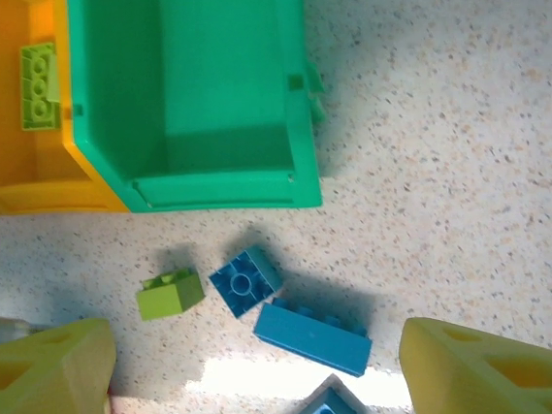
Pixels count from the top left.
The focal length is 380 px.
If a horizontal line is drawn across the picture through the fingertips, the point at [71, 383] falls below it.
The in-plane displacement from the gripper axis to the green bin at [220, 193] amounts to 1.9 cm to the left and 2.1 cm down.
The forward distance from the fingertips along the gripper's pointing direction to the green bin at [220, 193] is 12.4 cm.
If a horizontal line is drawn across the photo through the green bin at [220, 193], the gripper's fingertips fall below it.
